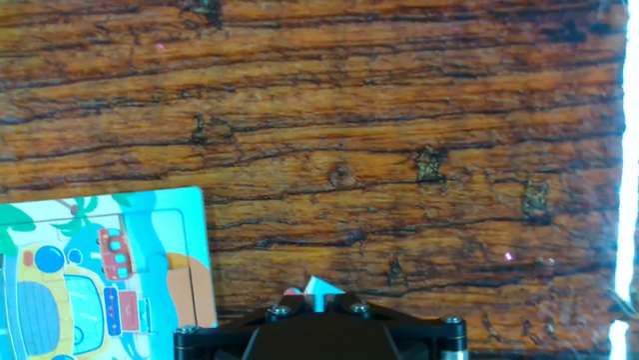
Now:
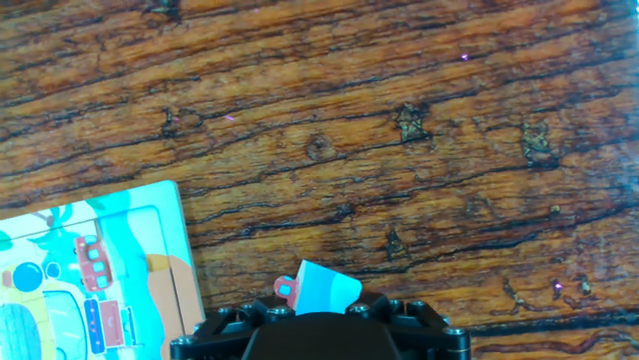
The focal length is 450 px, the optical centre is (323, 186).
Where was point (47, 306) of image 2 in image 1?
[67, 288]
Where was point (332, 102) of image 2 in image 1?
[360, 134]
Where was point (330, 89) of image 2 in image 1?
[359, 121]
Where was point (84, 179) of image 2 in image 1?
[109, 172]
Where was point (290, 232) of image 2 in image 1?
[303, 249]
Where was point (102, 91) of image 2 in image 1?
[133, 87]
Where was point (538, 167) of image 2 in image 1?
[532, 222]
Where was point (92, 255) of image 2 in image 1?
[114, 247]
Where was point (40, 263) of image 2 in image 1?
[62, 248]
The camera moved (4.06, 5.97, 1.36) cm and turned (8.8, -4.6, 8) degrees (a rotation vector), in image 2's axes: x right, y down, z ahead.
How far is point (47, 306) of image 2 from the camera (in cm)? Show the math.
In image 1: (67, 288)
Lens distortion: small
Without the rotation = (67, 288) rotated by (-8.8, 4.6, -8) degrees = (122, 391)
Parallax in y = 391 − 306 = 85 px
Pixels from centre = 391 − 186 = 205 px
Depth = (focal length × move down − pixels from centre × move ahead) / parallax = (450 × 5.97 − 205 × 1.36) / 85 = (2686.5 − 278.8) / 85 = 2407.7 / 85 = 28.3 cm
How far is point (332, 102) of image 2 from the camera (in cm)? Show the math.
In image 1: (360, 134)
Lens distortion: small
Without the rotation = (360, 134) rotated by (-8.8, 4.6, -8) degrees = (393, 196)
Parallax in y = 196 − 102 = 94 px
Pixels from centre = 196 − 186 = 10 px
Depth = (focal length × move down − pixels from centre × move ahead) / parallax = (450 × 5.97 − 10 × 1.36) / 94 = (2686.5 − 13.6) / 94 = 2672.9 / 94 = 28.4 cm
